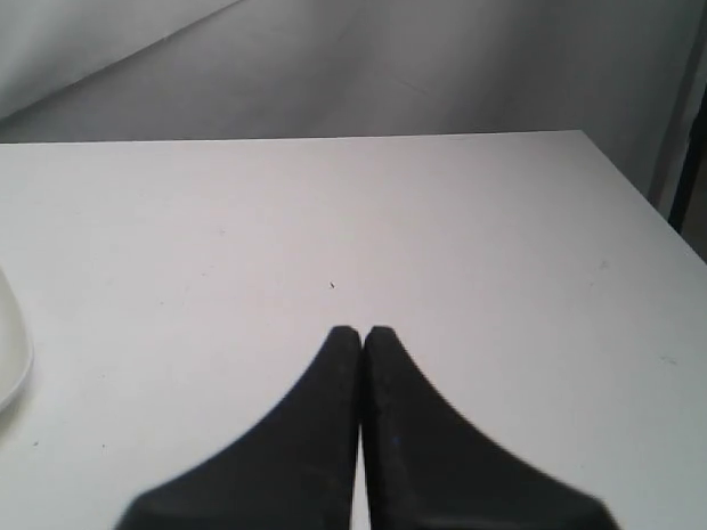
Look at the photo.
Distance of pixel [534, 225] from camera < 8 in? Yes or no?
No.
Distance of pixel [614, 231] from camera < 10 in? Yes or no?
No.
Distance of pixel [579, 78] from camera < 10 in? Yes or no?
No.
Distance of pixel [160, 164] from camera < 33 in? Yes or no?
Yes.
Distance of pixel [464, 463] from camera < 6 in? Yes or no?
Yes.
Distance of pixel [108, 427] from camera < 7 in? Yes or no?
No.
